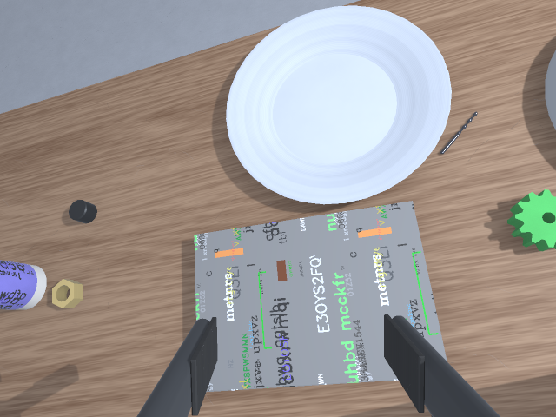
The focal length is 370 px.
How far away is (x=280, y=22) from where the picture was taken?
1291mm

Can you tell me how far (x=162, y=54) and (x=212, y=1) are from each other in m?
0.277

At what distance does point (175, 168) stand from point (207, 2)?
117.3 cm

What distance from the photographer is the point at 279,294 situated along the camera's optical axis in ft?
1.287

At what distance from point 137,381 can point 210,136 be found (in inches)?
12.35

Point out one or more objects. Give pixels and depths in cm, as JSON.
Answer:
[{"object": "plate", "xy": [338, 104], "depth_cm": 45.7}, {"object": "nut", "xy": [62, 291], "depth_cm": 47.5}, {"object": "book", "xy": [313, 297], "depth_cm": 38.3}, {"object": "gear", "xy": [532, 220], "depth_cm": 35.3}, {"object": "cylinder", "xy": [82, 211], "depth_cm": 48.3}]

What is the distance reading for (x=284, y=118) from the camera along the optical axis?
0.470 meters

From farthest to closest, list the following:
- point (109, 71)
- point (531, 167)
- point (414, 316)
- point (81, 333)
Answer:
1. point (109, 71)
2. point (81, 333)
3. point (531, 167)
4. point (414, 316)

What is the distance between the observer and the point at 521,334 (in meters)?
0.349

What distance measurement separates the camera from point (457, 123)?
419mm

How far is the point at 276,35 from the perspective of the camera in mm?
487

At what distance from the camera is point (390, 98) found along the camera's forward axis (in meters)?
0.443

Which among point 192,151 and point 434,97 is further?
point 192,151

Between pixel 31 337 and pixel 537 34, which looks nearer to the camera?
pixel 537 34

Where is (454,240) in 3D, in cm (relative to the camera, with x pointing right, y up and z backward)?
(18.6, -3.3, -38.6)

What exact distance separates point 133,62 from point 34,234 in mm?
1087

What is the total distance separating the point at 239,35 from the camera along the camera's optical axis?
4.325 feet

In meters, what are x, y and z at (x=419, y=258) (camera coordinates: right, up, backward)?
(0.142, -0.050, -0.368)
